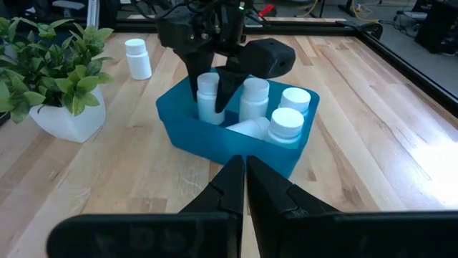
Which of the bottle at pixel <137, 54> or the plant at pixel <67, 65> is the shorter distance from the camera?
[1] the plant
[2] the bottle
1
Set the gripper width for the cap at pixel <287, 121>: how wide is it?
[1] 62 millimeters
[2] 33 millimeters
2
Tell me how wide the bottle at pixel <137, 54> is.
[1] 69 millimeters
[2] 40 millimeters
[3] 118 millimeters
2
